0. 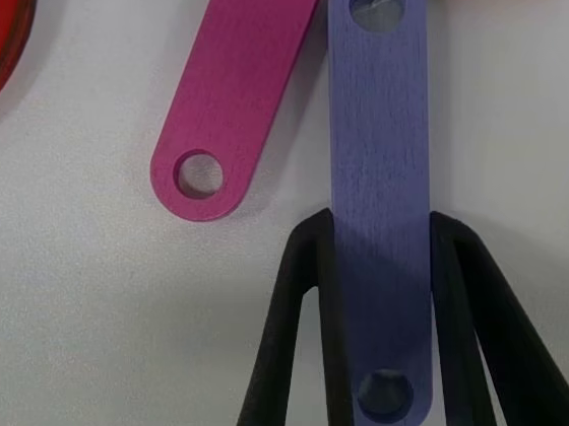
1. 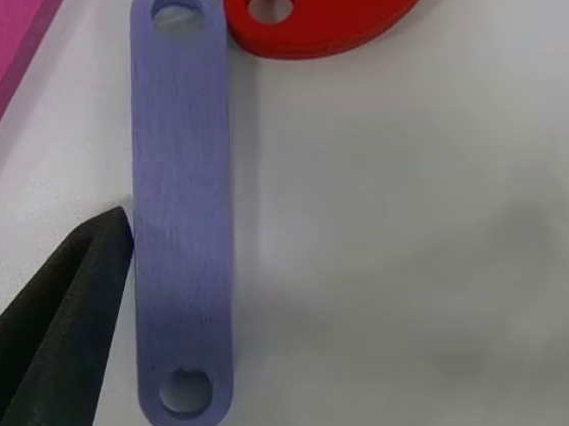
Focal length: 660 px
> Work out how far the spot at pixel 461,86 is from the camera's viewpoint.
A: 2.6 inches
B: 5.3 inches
B
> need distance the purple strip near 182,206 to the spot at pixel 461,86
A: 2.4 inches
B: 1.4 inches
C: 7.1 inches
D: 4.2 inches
A
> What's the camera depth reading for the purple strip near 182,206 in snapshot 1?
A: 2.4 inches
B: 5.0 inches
B
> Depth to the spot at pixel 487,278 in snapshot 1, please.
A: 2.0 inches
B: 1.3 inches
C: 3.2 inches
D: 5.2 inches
D
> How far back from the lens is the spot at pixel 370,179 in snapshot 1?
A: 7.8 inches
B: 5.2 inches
B
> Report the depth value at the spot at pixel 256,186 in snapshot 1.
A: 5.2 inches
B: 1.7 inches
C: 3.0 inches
A
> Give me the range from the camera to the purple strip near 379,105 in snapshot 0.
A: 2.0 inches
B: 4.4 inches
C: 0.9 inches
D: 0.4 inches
B
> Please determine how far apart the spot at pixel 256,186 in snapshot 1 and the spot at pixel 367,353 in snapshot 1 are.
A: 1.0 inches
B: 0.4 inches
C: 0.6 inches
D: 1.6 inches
D
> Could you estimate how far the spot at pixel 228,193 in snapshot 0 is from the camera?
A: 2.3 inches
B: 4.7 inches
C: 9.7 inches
B
